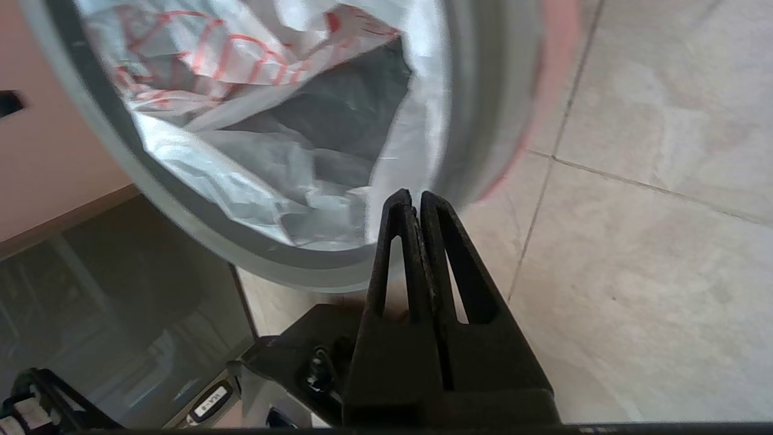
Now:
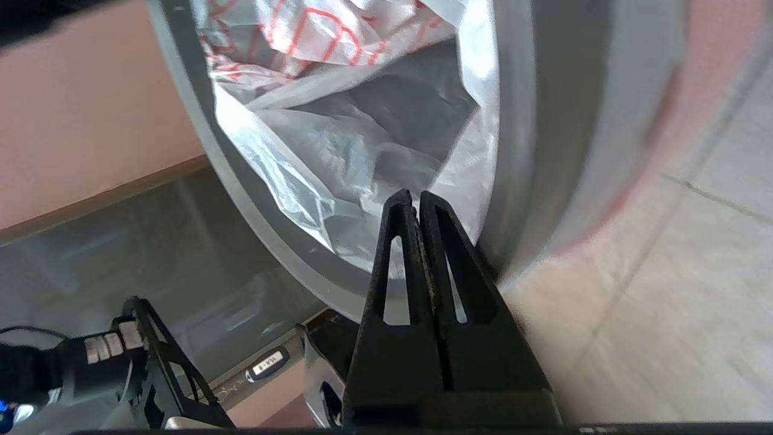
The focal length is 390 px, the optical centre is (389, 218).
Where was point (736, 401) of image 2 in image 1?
[616, 322]
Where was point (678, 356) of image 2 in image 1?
[572, 298]
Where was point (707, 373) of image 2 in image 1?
[594, 305]
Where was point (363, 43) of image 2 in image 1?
[288, 62]
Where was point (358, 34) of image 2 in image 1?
[282, 55]
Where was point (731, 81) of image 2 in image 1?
[567, 76]
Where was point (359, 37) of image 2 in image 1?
[283, 58]
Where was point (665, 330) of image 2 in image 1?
[559, 280]
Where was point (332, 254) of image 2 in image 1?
[291, 247]
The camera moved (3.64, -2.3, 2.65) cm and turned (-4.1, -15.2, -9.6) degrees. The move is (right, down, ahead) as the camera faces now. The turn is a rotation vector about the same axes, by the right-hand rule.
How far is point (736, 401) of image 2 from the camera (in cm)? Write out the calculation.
In image 1: (616, 322)
Lens distortion: small
Corrected for the turn = (616, 322) rotated by (4.1, 15.2, 9.6) degrees = (751, 365)
Parallax in y = 365 - 401 = -36 px
Pixels from centre = 365 - 218 = 147 px
Depth = (focal length * move down - pixels from centre * move ahead) / parallax = (390 * (-2.3) - 147 * 2.65) / (-36) = (-897 - 389.55) / (-36) = -1286.55 / (-36) = 35.7 cm
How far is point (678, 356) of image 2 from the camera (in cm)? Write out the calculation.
In image 1: (572, 298)
Lens distortion: small
Corrected for the turn = (572, 298) rotated by (4.1, 15.2, 9.6) degrees = (697, 324)
Parallax in y = 324 - 356 = -32 px
Pixels from centre = 324 - 218 = 106 px
Depth = (focal length * move down - pixels from centre * move ahead) / parallax = (390 * (-2.3) - 106 * 2.65) / (-32) = (-897 - 280.9) / (-32) = -1177.9 / (-32) = 36.8 cm
